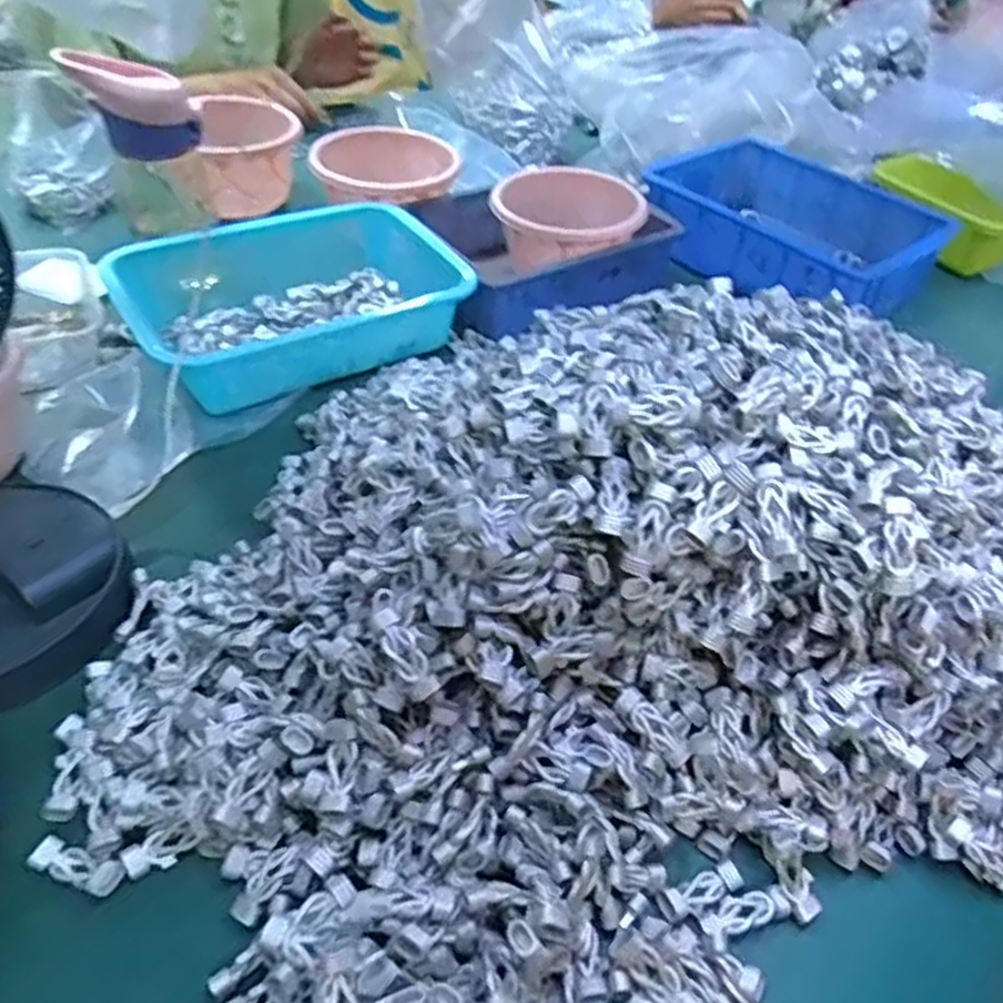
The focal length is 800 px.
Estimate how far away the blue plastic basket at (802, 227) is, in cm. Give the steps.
Endpoints: (643, 174), (922, 282)
True size ~ 32.2 cm
Size in pixels = sqrt((922 - 643)**2 + (282 - 174)**2) = 299 px
Depth = focal length * true size / size in pixels = 800 * 32.2 / 299 = 86.2 cm
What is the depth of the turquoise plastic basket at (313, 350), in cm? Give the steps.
Endpoints: (133, 336), (474, 270)
True size ~ 30.3 cm
Size in pixels = sqrt((474 - 133)**2 + (336 - 270)**2) = 347 px
Depth = focal length * true size / size in pixels = 800 * 30.3 / 347 = 69.9 cm
